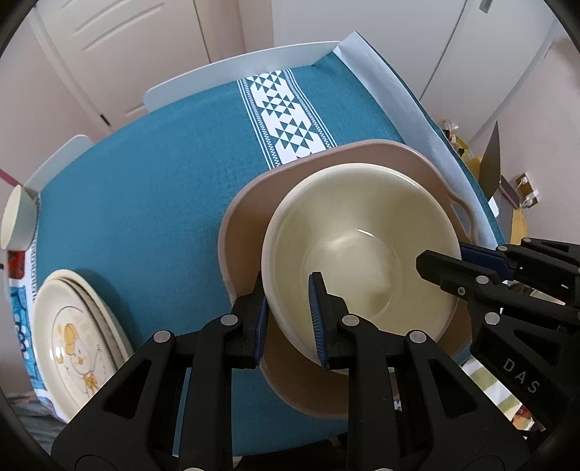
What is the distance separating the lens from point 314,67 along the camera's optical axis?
0.238 m

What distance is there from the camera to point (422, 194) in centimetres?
11.5

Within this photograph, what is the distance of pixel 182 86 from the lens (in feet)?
0.680

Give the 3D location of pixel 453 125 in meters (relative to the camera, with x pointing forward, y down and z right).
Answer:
(0.504, -0.347, 0.532)

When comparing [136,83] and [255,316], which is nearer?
[255,316]

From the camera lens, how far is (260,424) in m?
0.116

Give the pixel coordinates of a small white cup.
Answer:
(16, 221)

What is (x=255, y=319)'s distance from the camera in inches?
3.14

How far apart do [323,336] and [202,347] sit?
0.137 ft

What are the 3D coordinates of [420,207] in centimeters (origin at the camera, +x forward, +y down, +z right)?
(11.8, -1.6, 8.1)

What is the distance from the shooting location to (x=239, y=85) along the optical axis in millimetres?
228

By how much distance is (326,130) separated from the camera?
8.28 inches

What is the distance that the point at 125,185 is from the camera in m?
0.183

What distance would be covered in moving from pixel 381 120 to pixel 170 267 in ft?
0.834

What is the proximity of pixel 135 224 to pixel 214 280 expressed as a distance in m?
0.096

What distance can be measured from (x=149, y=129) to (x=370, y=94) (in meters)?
0.266

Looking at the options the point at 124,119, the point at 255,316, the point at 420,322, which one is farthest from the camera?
the point at 124,119

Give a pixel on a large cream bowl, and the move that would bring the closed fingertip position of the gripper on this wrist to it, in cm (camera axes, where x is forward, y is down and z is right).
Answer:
(363, 254), offset (1.4, -2.1, 5.1)

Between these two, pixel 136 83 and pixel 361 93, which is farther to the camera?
pixel 136 83

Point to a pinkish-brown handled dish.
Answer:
[247, 214]
